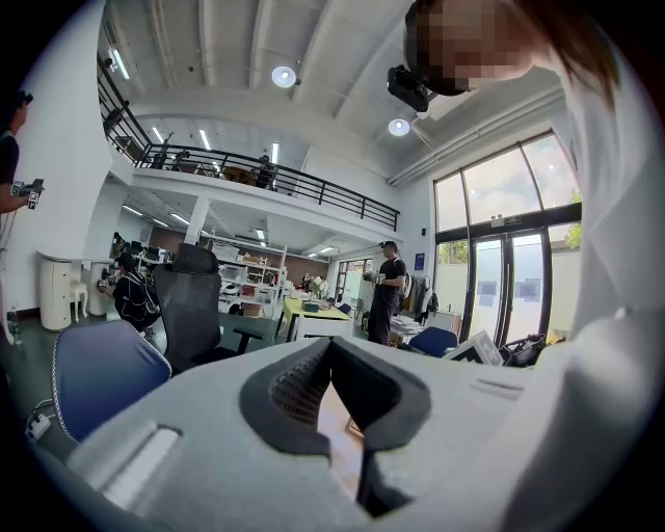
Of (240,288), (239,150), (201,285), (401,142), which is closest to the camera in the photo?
(201,285)

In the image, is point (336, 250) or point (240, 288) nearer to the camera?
point (240, 288)

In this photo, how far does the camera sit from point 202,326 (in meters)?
0.79

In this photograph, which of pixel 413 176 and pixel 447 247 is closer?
pixel 447 247

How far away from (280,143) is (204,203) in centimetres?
376.3

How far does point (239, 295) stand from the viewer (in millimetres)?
3237

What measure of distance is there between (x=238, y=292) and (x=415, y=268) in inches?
174.45

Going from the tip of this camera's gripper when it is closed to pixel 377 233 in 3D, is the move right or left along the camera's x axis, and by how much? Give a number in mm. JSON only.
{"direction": "right", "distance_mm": 1321}

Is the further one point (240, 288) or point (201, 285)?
point (240, 288)

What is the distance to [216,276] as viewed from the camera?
0.98 m

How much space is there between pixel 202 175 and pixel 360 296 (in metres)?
5.99

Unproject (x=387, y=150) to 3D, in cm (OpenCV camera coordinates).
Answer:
(197.1, -388.5, 459.1)

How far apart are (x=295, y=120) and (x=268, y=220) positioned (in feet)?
10.81

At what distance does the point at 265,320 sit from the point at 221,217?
142.44 inches

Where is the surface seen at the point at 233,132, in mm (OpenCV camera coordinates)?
(-3525, -4689, 4137)

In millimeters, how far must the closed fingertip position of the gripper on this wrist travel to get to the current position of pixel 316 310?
1555

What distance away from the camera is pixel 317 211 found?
3.56 metres

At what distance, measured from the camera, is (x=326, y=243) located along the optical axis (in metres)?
5.80

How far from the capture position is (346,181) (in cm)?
443.9

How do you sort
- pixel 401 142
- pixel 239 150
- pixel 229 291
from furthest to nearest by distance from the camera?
pixel 239 150
pixel 401 142
pixel 229 291

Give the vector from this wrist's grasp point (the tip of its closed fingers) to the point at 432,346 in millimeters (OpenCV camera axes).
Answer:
(809, 629, 915)

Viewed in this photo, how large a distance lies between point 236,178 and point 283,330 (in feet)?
12.81

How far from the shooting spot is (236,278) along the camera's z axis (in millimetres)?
3036

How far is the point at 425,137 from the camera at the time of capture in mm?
3143

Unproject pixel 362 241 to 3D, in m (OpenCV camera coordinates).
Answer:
(0.958, -0.601, 4.645)

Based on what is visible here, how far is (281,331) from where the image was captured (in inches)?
111.68

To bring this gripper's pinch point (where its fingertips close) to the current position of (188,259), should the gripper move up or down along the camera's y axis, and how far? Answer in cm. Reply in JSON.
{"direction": "up", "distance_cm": 6.6}
